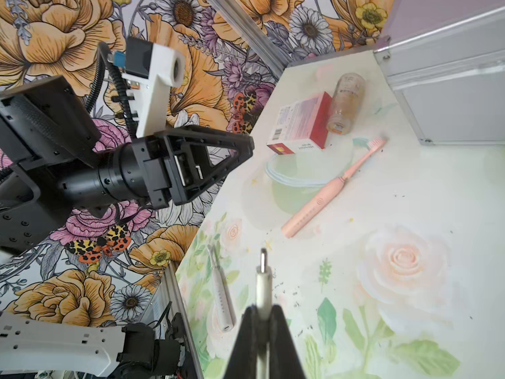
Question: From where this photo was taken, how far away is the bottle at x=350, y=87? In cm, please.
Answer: Depth: 40.7 centimeters.

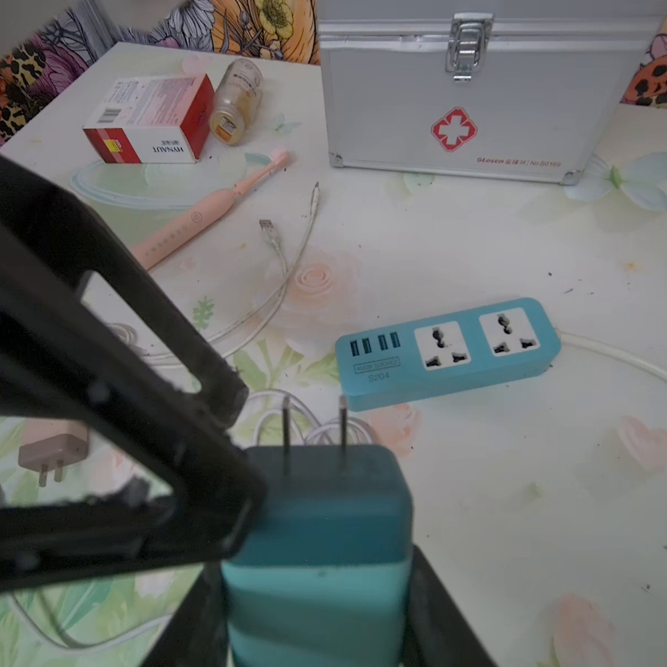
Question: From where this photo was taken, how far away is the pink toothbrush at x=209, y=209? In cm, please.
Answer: Depth: 39.5 centimeters.

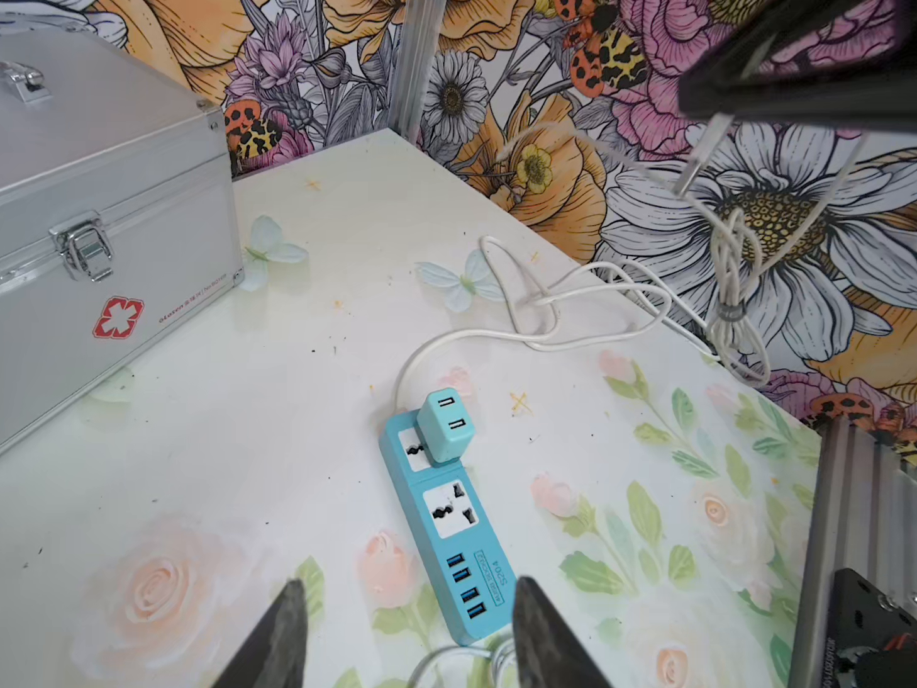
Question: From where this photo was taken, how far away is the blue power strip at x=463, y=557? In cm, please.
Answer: Depth: 30.3 centimeters.

